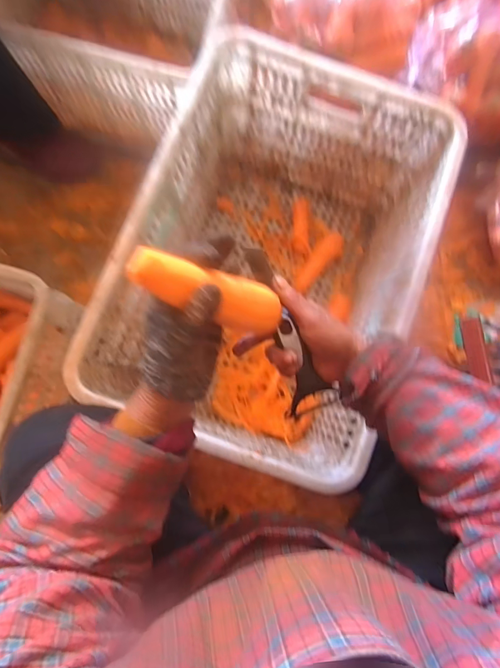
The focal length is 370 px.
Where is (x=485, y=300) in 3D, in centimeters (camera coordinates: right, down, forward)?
(55.3, -7.8, 87.5)

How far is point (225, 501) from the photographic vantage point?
77.2 cm

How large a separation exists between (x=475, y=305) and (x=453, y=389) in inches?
24.31

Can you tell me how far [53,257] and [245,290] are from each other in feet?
2.250

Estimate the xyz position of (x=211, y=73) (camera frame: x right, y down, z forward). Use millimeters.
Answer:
(-60, -403, 578)

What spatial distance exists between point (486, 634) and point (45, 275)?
92.3cm

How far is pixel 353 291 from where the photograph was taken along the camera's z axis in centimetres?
83.6

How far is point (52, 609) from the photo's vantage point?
24.6 cm

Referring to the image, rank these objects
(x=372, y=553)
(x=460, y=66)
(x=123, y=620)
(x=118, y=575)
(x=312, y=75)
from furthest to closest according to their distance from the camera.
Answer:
(x=460, y=66) > (x=312, y=75) > (x=372, y=553) > (x=118, y=575) > (x=123, y=620)

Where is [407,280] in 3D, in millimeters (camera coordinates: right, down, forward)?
(237, -80, 561)

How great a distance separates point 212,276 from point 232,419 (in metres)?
0.519

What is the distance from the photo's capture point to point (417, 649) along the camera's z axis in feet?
0.691

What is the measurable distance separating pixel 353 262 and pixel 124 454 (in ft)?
2.303

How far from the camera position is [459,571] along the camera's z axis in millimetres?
281

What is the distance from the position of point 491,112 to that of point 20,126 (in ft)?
3.210

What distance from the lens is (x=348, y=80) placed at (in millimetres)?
581

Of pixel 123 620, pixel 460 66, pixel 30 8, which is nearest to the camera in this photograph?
pixel 123 620

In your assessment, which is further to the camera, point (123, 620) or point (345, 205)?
point (345, 205)

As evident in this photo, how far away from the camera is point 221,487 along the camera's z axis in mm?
772

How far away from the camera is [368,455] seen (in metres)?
0.486

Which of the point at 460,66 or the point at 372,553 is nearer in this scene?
the point at 372,553

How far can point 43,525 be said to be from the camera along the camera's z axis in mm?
297
